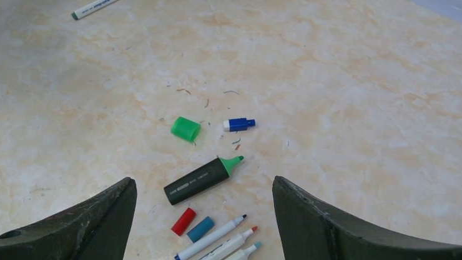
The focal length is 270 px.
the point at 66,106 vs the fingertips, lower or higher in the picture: higher
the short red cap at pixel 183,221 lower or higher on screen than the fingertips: lower
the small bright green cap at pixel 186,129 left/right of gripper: left
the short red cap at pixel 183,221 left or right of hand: left
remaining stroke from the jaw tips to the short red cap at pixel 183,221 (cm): 4.7
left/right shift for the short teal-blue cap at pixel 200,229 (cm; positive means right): -0.8
